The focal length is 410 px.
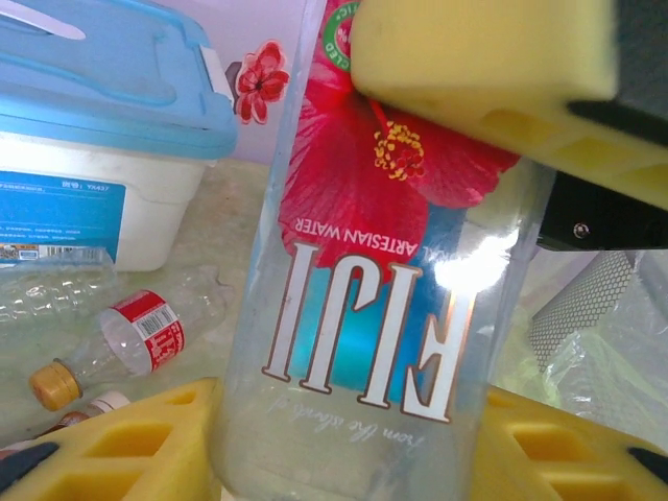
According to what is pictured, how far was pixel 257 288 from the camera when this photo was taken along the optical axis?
71 mm

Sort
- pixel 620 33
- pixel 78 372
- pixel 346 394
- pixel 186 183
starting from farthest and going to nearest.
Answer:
pixel 186 183 → pixel 78 372 → pixel 346 394 → pixel 620 33

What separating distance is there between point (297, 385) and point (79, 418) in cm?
27.0

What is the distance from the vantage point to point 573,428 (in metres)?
0.067

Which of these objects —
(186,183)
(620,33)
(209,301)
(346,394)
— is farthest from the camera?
(209,301)

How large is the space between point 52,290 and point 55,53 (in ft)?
0.575

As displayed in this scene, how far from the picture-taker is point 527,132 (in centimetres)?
5.6

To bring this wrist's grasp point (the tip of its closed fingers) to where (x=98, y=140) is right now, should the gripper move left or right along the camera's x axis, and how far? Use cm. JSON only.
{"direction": "left", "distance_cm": 14.9}

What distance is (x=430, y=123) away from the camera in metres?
0.065

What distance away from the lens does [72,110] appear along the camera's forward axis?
0.246m

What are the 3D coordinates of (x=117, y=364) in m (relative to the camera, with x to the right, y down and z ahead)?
(-0.157, 0.083, 0.294)

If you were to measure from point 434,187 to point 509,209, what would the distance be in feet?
0.041

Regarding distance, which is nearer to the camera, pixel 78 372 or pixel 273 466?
pixel 273 466

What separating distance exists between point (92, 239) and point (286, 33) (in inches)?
13.93

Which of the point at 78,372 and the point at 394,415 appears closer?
the point at 394,415

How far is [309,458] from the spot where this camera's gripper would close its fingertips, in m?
0.032

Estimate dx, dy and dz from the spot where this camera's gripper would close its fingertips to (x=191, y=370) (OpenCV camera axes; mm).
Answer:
(-125, 75, 261)

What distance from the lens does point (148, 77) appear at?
313 mm

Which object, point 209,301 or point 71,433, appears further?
point 209,301

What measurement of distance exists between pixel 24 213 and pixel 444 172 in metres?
0.343

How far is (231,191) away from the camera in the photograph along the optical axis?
55.1cm

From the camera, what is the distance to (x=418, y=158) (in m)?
0.065

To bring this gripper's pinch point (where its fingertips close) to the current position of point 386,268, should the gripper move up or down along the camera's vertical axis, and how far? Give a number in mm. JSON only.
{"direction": "up", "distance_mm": 27}

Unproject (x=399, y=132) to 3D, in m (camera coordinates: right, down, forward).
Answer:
(0.010, -0.019, 0.065)

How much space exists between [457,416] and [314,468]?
24mm

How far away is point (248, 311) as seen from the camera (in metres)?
0.071

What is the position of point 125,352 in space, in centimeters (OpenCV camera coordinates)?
(-15.1, 7.4, 29.5)
